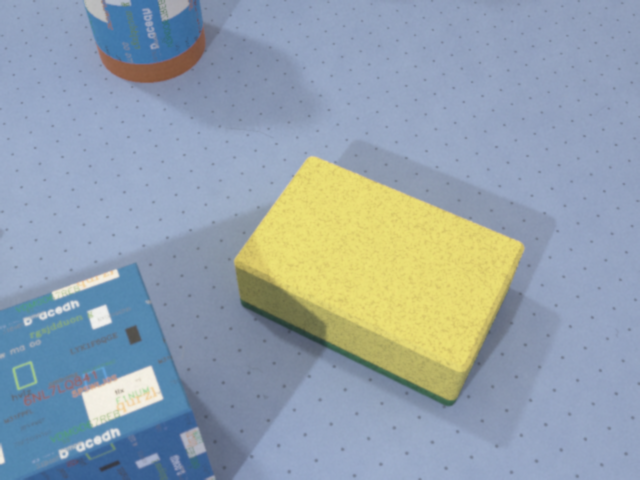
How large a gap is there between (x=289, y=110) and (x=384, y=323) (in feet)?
0.555

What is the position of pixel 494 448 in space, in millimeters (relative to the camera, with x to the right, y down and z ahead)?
(75, 90, 341)

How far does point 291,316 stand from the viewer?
14.18 inches

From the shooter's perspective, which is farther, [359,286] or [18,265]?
[18,265]

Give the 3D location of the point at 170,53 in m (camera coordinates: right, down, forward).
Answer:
(-0.085, -0.107, 0.452)

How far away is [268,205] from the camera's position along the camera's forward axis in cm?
41.5

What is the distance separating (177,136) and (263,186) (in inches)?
2.39

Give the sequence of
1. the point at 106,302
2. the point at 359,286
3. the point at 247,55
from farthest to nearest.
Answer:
the point at 247,55 → the point at 359,286 → the point at 106,302

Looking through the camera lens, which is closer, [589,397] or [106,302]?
[106,302]

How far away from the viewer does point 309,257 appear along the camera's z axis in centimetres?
35.0

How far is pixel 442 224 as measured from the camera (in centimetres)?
36.0

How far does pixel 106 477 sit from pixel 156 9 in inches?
10.18

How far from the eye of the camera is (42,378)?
10.22 inches

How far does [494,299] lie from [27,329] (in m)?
0.187

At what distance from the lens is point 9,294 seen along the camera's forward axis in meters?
0.384

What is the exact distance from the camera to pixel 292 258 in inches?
13.77

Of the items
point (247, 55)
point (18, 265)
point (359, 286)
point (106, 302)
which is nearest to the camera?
point (106, 302)

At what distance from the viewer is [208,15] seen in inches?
19.65

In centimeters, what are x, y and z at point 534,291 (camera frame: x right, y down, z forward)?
(10.4, 2.5, 38.6)

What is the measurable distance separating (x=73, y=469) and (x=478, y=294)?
17.8 cm

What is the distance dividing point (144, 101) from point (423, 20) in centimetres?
18.0

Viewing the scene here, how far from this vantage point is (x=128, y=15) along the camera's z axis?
42.4 cm
